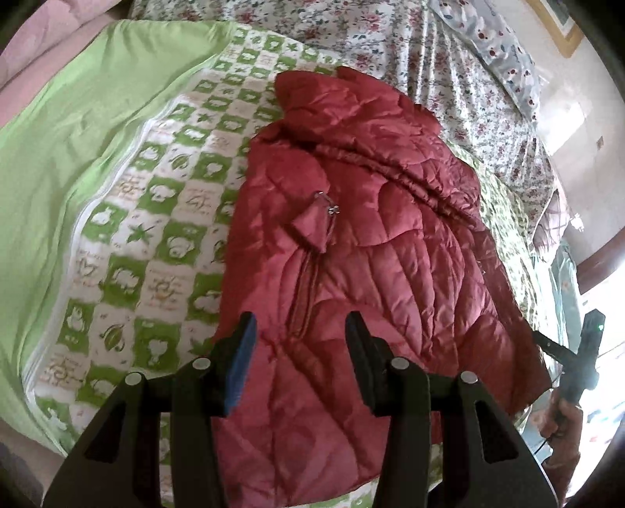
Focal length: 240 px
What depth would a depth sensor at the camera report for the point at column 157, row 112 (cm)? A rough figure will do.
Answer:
The camera is separated from the point at column 157, row 112 by 23cm.
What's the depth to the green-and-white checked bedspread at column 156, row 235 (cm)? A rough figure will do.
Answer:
The depth of the green-and-white checked bedspread at column 156, row 235 is 18cm.
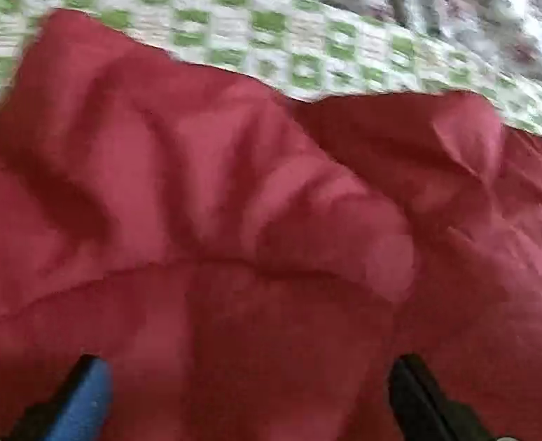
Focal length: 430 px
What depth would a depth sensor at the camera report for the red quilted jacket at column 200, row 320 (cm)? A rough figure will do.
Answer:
The camera is separated from the red quilted jacket at column 200, row 320 by 14cm.
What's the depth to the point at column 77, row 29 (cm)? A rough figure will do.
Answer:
The depth of the point at column 77, row 29 is 20cm.
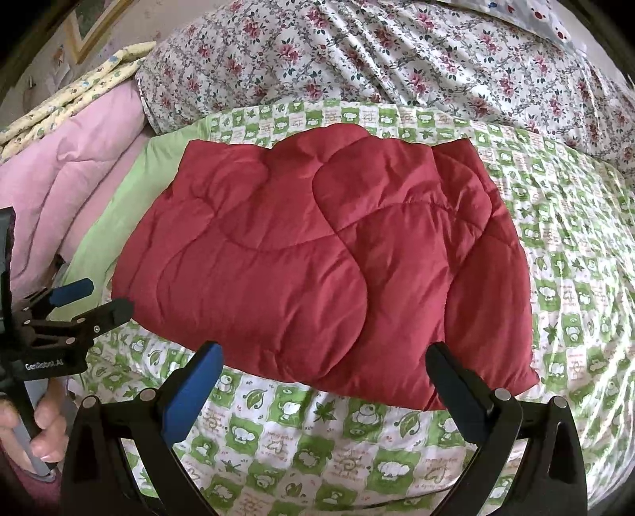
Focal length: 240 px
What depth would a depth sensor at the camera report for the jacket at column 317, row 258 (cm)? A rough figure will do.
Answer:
The camera is separated from the jacket at column 317, row 258 by 19cm.
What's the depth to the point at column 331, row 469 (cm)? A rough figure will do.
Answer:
The depth of the point at column 331, row 469 is 17cm.
